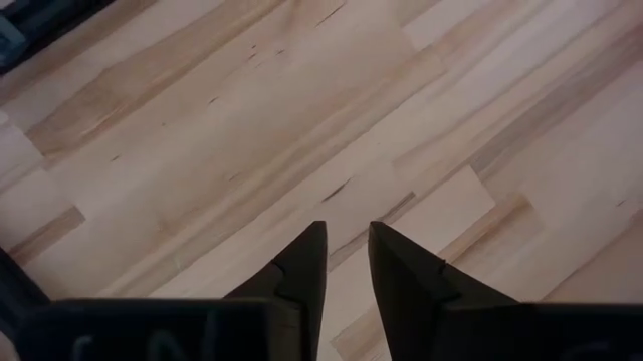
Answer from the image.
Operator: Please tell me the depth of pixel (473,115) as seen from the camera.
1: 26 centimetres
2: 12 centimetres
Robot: 1: 26 centimetres
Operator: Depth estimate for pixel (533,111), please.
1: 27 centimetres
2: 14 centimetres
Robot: 1: 27 centimetres
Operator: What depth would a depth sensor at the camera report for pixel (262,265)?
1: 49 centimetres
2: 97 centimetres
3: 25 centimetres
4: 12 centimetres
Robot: 3: 25 centimetres
